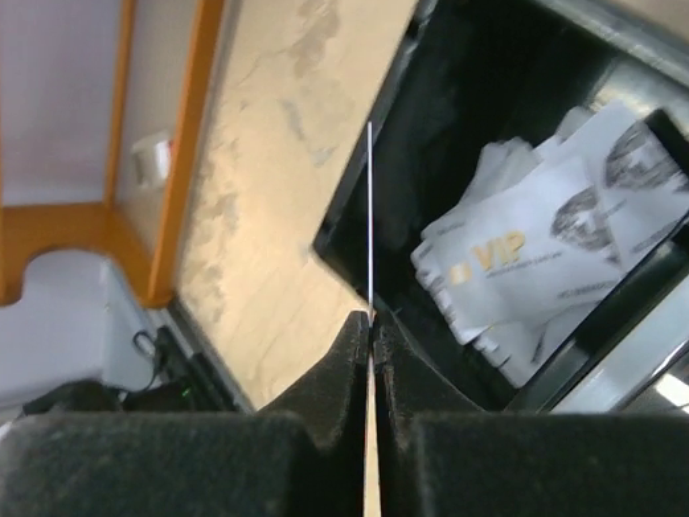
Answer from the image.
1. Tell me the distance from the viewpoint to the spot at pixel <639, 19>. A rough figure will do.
12 cm
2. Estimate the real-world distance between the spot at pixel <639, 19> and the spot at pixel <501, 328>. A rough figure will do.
14 cm
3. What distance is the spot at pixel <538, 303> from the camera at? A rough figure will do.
21 cm
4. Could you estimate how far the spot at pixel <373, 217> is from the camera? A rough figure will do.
23 cm
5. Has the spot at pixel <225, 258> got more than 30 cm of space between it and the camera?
yes
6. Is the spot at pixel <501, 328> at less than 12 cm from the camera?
no
